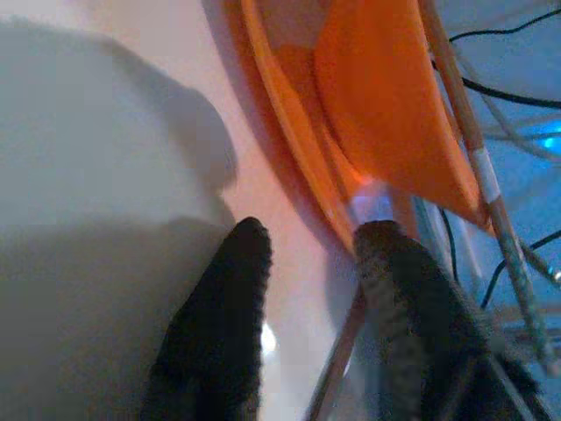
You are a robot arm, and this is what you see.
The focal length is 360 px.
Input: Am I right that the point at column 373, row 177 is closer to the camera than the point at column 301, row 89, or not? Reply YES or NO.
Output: NO
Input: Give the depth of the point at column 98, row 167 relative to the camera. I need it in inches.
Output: 3
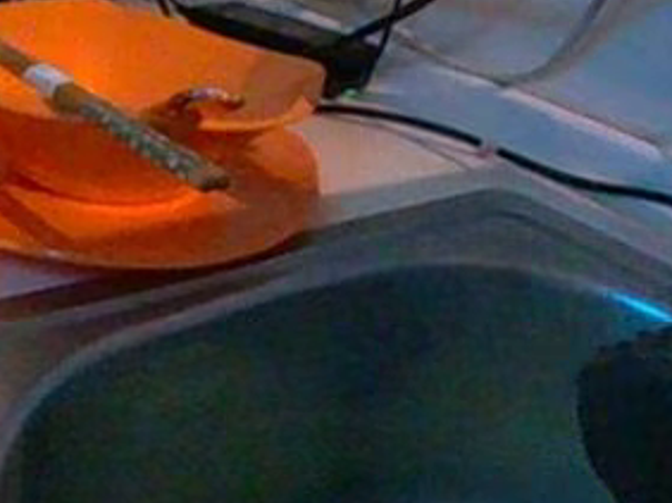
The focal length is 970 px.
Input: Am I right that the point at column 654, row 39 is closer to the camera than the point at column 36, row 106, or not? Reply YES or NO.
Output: NO
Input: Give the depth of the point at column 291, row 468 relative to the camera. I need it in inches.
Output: 17
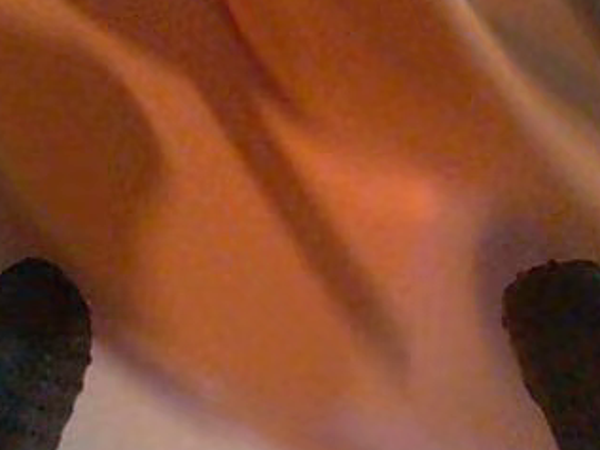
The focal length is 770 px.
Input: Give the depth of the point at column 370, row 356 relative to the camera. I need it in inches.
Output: 5
